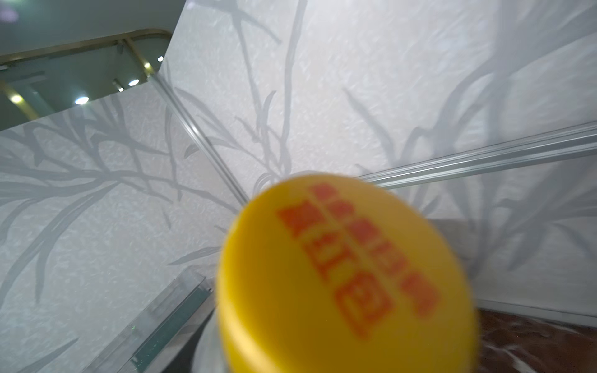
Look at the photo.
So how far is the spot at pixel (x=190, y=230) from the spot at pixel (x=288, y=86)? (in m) 0.56 metres
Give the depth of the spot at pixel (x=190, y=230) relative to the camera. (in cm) 73 centimetres
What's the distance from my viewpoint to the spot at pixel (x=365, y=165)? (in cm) 50 centimetres
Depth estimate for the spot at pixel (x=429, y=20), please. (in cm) 31 centimetres
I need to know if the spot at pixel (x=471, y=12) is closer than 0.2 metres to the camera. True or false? false
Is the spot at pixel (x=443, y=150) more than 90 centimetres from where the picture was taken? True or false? false
